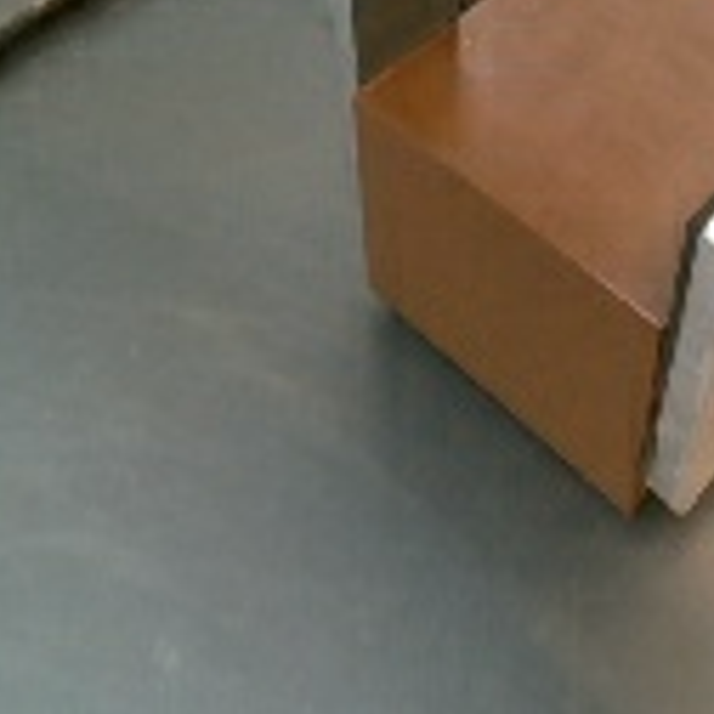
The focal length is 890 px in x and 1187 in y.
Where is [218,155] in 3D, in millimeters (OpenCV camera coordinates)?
(-29, -32, 202)

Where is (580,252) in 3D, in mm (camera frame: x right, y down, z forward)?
(33, -12, 130)

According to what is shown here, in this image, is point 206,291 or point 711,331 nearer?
point 711,331

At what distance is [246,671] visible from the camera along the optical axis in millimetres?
127

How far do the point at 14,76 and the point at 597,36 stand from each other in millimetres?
141

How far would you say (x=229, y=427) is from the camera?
0.508 ft

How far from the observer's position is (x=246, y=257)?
181mm

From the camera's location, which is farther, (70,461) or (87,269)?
(87,269)

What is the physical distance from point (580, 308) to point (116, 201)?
0.107 meters

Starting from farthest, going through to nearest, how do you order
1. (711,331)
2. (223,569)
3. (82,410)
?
1. (82,410)
2. (223,569)
3. (711,331)

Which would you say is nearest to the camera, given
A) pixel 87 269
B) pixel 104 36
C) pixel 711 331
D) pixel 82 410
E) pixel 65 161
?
pixel 711 331

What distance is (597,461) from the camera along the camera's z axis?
0.439 ft

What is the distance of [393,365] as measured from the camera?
6.27 inches

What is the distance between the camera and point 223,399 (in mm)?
159

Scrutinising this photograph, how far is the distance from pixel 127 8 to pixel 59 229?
71mm

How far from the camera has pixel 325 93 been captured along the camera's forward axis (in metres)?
0.213

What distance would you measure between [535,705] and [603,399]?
0.037 meters

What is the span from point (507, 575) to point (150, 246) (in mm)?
93

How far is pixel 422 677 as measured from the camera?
0.123 metres

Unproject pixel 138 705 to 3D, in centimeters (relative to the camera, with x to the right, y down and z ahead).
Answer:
(-3.0, 3.7, 12.6)

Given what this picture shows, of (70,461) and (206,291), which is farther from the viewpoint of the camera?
(206,291)

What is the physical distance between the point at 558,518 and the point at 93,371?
0.085 meters

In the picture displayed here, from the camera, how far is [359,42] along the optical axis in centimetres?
15.8
